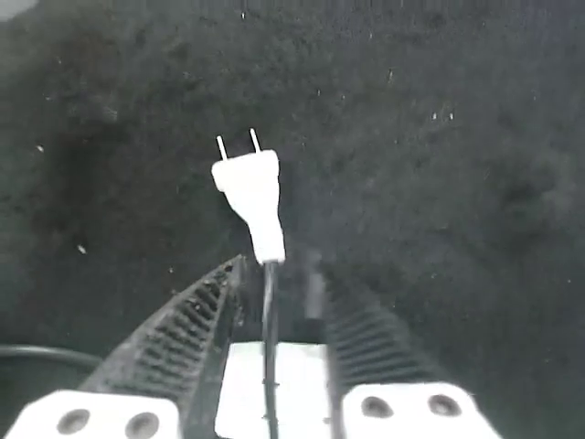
Can you tell me whether point x=204, y=375 or the loose white two-prong plug at x=249, y=187 is closer to the camera?
A. the loose white two-prong plug at x=249, y=187 B. point x=204, y=375
B.
Can you tell me whether point x=227, y=218 or point x=372, y=358 is closer to the camera?
A. point x=372, y=358 B. point x=227, y=218
A.
Can you tell me whether point x=54, y=237 or point x=146, y=399 is closer to the camera?
A. point x=146, y=399 B. point x=54, y=237
A.
Judge whether point x=87, y=233 lies more than 6.8 cm away from the camera.
A. Yes B. No
A.
From the camera's point of view, is point x=262, y=294 more than 30 cm away?
A. No B. Yes
A.
How far apart are point x=372, y=358 and the loose white two-prong plug at x=249, y=187 in real space, point to point?
A. 4.0 cm B. 2.2 cm C. 7.1 cm
C.
